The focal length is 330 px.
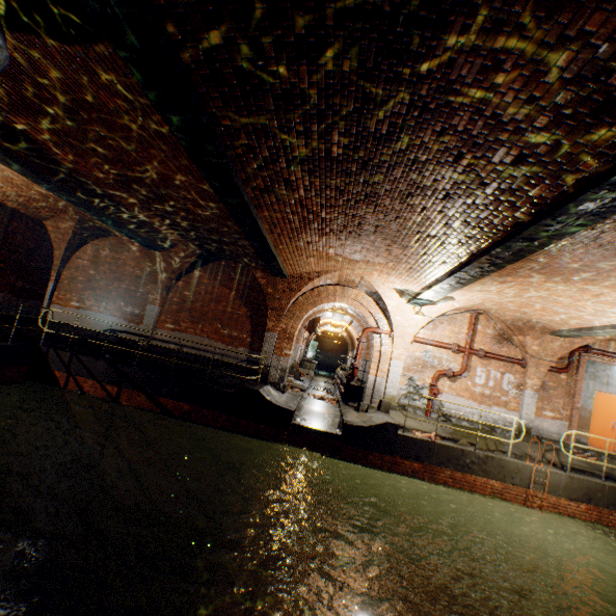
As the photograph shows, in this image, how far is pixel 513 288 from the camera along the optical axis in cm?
898

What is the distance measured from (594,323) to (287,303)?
9704 mm

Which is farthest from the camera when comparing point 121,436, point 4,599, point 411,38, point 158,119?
point 121,436

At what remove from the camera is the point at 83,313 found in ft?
45.6

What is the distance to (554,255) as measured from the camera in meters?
6.09

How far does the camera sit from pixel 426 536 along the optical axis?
9.99 metres

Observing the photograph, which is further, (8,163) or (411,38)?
(8,163)

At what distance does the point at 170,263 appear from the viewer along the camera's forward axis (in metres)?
13.2

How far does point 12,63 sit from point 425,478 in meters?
12.8

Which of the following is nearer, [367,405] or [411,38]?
[411,38]

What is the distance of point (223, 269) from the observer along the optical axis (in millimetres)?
13815

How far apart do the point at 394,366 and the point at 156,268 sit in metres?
10.2

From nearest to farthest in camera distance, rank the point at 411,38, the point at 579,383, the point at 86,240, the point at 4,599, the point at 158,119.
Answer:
the point at 411,38, the point at 158,119, the point at 4,599, the point at 579,383, the point at 86,240

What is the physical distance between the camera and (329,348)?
4301 cm

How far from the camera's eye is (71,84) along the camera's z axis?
15.3 ft

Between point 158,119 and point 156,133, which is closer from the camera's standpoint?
point 158,119

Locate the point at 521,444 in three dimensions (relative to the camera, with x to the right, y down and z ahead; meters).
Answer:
(7.69, 4.89, 11.86)

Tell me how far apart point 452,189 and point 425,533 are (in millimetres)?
10082

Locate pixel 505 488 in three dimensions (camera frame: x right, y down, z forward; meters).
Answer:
(6.02, 5.51, 10.04)

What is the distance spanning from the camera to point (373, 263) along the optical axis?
380 inches

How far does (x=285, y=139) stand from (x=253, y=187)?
1.46 metres

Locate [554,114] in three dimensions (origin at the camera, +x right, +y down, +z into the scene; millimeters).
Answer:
(2350, -1842, 3208)

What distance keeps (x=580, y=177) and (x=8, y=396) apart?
49.5ft
